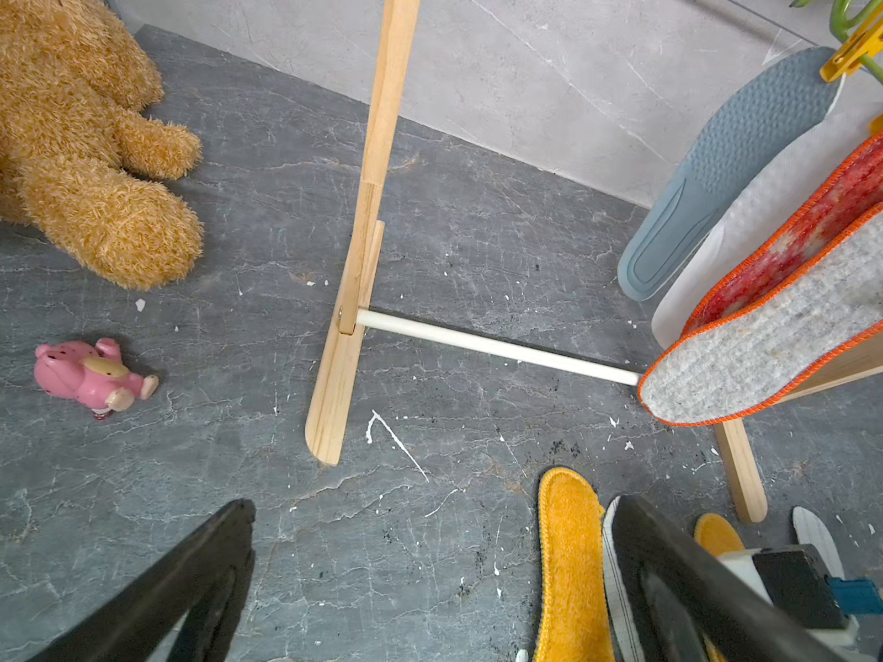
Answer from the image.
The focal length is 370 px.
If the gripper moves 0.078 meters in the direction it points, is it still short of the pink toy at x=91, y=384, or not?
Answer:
yes
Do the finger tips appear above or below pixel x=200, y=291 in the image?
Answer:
below
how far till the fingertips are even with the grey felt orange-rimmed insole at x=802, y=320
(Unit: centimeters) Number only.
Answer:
16.6
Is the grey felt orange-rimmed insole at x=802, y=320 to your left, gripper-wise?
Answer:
no
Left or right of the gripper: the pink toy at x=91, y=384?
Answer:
left
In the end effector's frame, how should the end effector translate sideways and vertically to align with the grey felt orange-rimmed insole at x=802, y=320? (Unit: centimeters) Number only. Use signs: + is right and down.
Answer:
(25.5, 3.1)
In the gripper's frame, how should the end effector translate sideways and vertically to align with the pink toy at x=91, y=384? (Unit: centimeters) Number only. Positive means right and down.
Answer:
(-21.9, 5.4)
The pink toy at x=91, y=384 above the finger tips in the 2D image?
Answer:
yes
